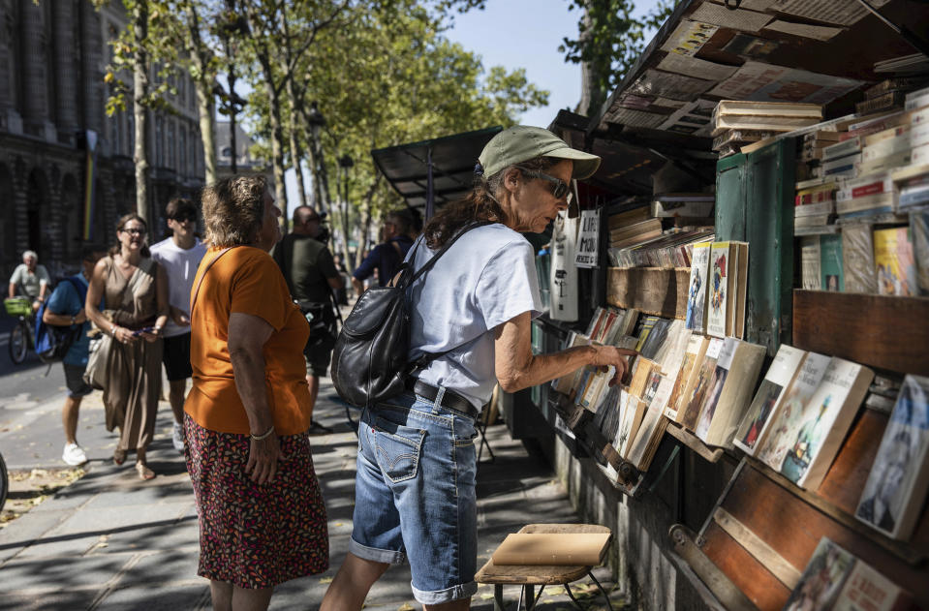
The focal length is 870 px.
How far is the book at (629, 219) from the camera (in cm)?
432.0
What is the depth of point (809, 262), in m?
2.305
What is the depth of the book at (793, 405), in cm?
205.1
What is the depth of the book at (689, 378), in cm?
276.6
